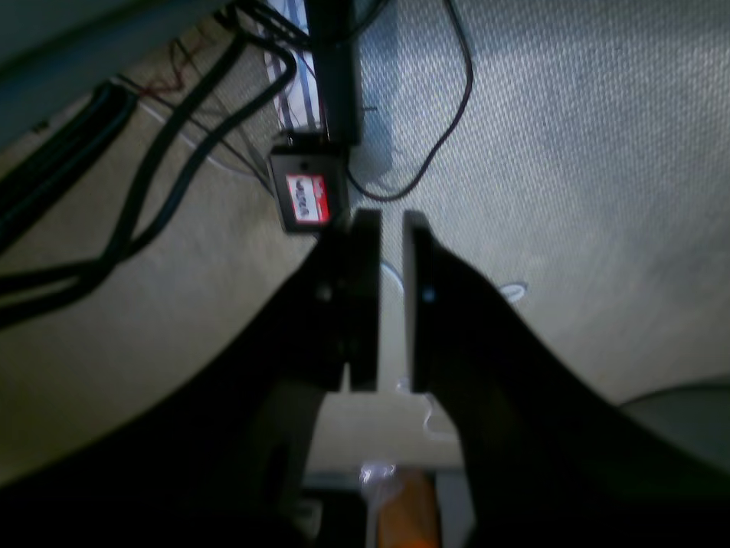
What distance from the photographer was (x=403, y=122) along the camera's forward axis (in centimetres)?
26.8

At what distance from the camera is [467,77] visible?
0.804 feet

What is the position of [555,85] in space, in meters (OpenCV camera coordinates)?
(0.113, -0.112, 0.242)

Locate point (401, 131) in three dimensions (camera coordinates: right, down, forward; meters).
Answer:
(0.024, -0.092, 0.272)

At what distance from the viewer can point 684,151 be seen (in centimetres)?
26.3

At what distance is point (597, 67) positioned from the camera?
0.23 m

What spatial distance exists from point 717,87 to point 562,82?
93 millimetres

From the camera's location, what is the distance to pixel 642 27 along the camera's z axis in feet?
0.72

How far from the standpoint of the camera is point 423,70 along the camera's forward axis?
24.5 centimetres

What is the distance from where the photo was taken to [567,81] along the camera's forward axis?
24.1 centimetres

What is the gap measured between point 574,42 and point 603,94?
3.8 cm

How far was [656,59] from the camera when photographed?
22.9cm

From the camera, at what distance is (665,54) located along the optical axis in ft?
0.74

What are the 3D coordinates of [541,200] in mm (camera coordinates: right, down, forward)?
(126, -53, 294)

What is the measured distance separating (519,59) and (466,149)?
61mm

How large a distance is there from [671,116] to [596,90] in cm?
5.3

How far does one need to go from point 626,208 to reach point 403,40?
0.20 meters

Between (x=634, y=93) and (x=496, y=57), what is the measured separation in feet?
0.28
